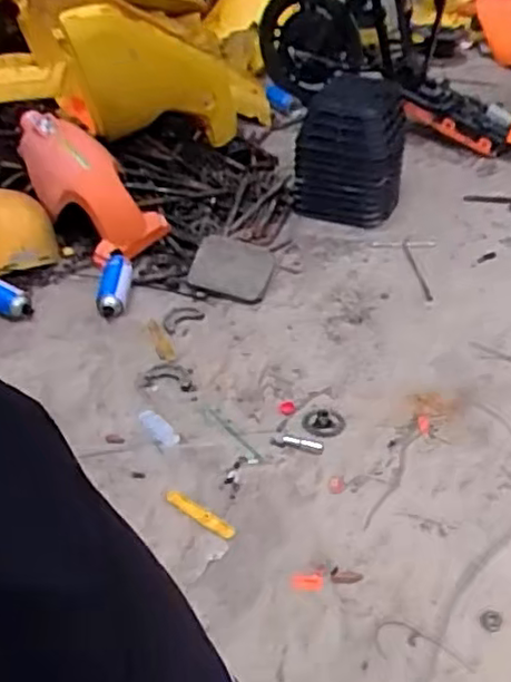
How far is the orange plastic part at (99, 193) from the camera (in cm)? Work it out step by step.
Edges: (22, 115), (140, 254)
Real size: about 44.9 cm
Size in the image = sqrt((140 - 22)^2 + (254 - 115)^2) = 182 px
Focal length: about 710 px
Distance from the camera = focal length * real size / size in the image = 710 * 44.9 / 182 = 175.2 cm
